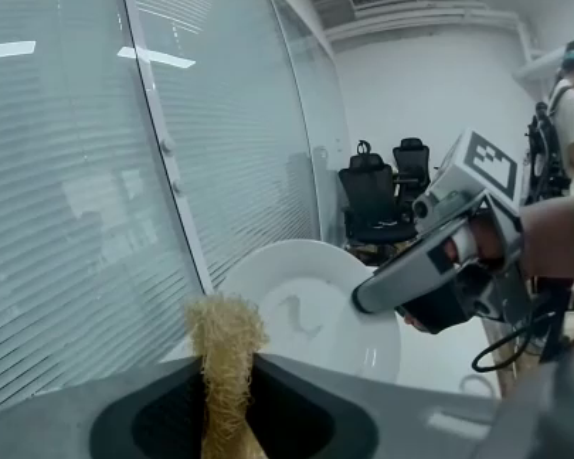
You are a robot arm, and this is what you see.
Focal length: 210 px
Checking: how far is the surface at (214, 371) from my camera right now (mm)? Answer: Relative to the camera, the surface at (214, 371) sits at a depth of 77 mm.
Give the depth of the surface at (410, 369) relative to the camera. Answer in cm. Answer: In this image, the depth of the surface at (410, 369) is roughly 30.2 cm.
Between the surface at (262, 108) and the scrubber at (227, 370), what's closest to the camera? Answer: Weighing the surface at (262, 108) against the scrubber at (227, 370) for camera distance, the nearer is the scrubber at (227, 370).
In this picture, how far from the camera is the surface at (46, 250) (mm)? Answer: In camera coordinates, the surface at (46, 250) has a depth of 203 mm.
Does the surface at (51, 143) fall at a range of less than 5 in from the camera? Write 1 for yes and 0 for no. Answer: 0
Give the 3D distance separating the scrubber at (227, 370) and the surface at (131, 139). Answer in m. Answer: A straight line from the scrubber at (227, 370) to the surface at (131, 139) would be 0.475 m long.
